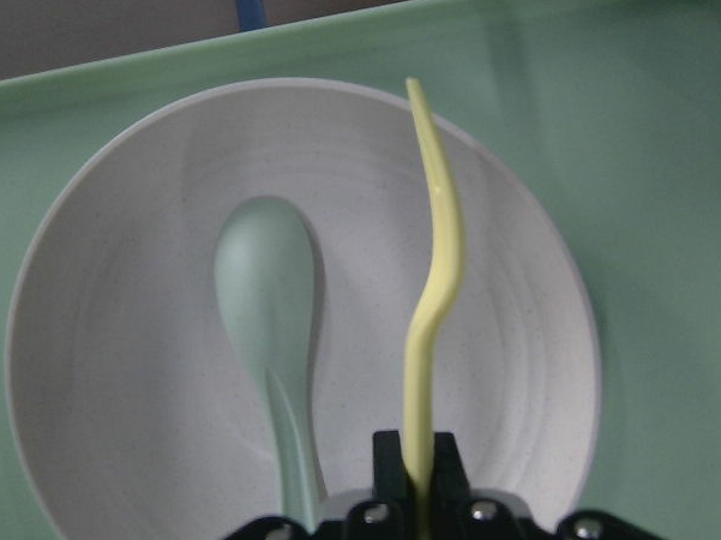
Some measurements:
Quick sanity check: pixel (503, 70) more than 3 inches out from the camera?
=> yes
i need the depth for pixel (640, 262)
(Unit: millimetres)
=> 194 millimetres
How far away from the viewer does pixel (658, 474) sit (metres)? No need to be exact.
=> 0.20 metres
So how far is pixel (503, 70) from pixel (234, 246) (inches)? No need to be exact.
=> 4 inches
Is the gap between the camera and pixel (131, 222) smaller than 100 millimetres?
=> no
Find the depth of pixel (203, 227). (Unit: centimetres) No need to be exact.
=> 20 centimetres
